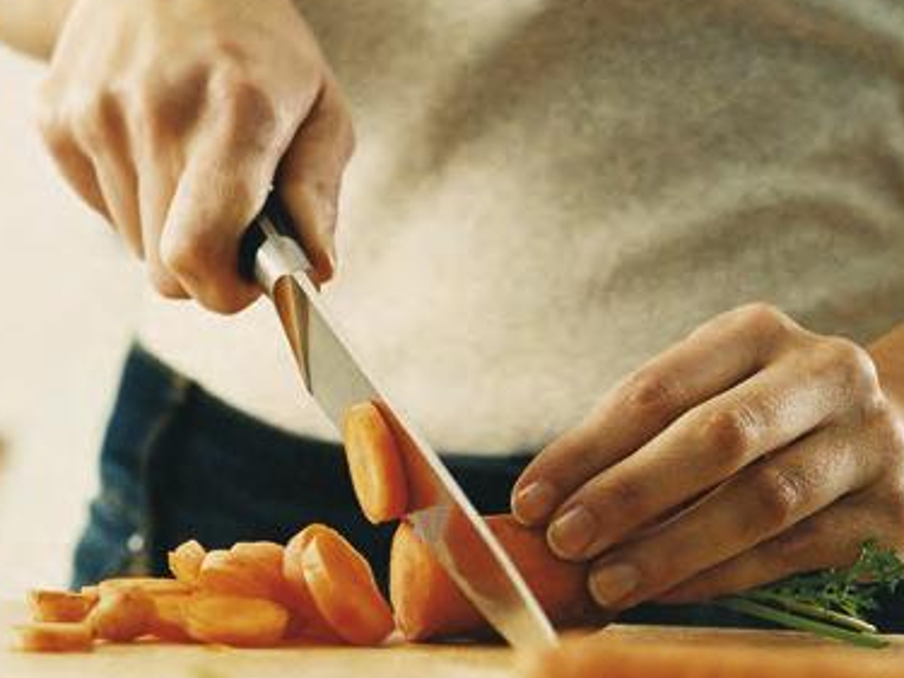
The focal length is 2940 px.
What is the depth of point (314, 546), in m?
1.11
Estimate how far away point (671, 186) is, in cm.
135.9
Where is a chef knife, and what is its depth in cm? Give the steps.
Position in the image: (418, 454)
Endpoints: (249, 232), (533, 643)
Apparent span = √((533 - 249)² + (643 - 232)²) = 500 px
Actual span ≈ 18.3 cm
Distance = focal length · actual span / apparent span = 2940 · 18.3 / 500 = 107.6 cm
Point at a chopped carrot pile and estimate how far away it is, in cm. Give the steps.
Position in the image: (222, 599)
Endpoints: (20, 628), (377, 589)
Apparent span = √((377 - 20)² + (628 - 589)²) = 359 px
Actual span ≈ 13.5 cm
Distance = focal length · actual span / apparent span = 2940 · 13.5 / 359 = 110.6 cm
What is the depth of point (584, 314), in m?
1.36
